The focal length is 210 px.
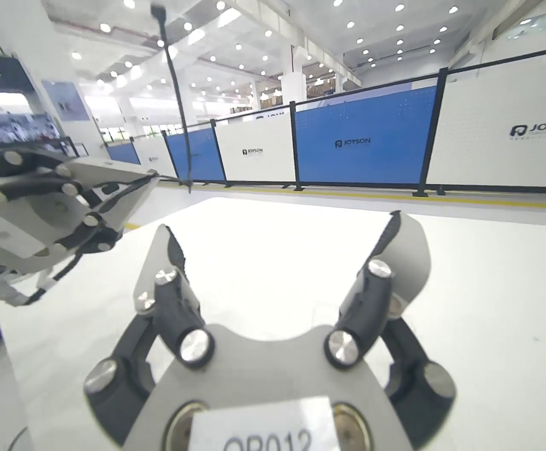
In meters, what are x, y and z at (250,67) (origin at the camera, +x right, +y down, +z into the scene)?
(-1.097, -6.226, 7.979)

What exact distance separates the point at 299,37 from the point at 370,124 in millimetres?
8221

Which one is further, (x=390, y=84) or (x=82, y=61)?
(x=82, y=61)

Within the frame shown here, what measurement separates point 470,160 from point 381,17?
8.45 meters

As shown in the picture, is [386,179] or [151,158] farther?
[151,158]

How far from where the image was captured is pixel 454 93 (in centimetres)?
157.3

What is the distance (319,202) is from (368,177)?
2.187ft

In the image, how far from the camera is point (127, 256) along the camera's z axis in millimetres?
447

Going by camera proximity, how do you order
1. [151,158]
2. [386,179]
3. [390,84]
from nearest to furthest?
[390,84], [386,179], [151,158]

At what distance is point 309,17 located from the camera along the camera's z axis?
6803mm

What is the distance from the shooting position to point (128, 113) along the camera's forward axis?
656.5cm

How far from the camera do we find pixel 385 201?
1.95 meters

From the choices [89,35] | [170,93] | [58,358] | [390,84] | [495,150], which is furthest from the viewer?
[170,93]

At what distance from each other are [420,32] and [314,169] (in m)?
9.37

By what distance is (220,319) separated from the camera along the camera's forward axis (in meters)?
0.26

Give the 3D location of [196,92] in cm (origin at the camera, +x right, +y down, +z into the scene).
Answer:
(-313.2, -485.2, 740.8)

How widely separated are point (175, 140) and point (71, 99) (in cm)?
205.9

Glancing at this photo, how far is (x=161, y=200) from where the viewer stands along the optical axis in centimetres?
275.6

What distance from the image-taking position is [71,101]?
3215 millimetres

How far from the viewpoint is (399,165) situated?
206.5 cm

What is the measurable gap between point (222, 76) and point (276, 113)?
708.9 centimetres

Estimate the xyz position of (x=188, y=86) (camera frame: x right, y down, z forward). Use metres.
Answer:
(-3.333, -4.944, 7.221)

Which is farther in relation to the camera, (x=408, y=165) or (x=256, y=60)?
(x=256, y=60)
